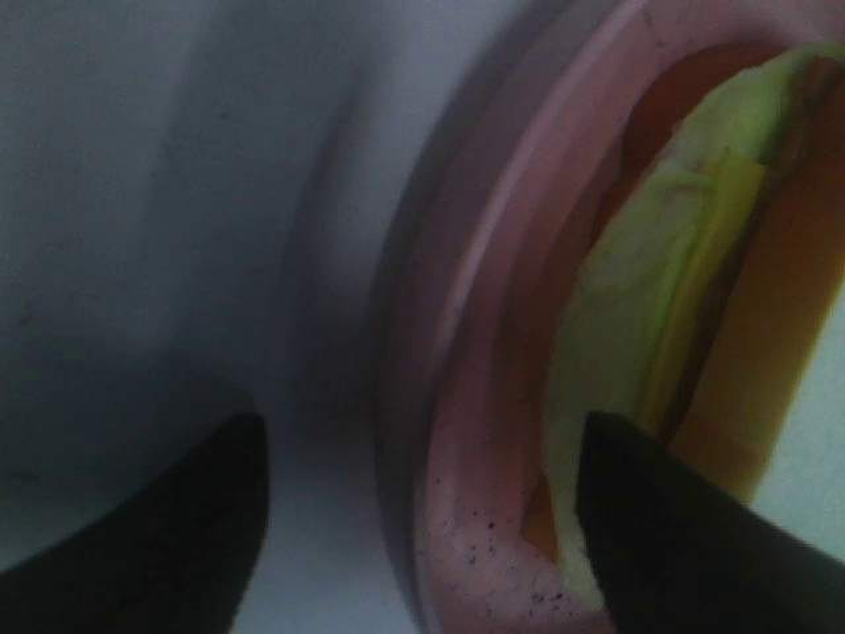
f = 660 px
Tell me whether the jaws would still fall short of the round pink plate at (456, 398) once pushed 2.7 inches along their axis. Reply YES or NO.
NO
